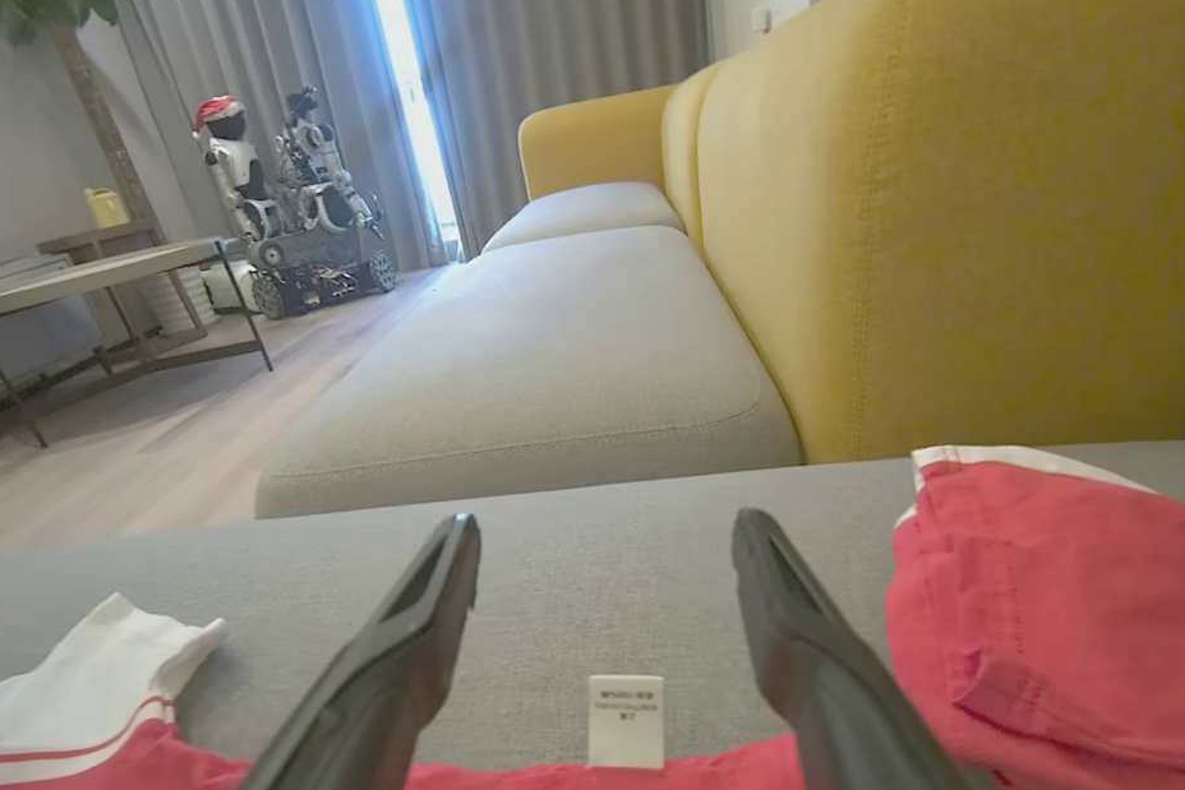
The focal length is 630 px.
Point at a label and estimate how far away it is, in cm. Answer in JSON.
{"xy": [623, 720], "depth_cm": 23.0}
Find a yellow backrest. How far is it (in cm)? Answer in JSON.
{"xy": [992, 213], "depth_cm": 42.8}
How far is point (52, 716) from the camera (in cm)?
28.6
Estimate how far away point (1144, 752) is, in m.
0.161
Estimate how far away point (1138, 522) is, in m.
0.226
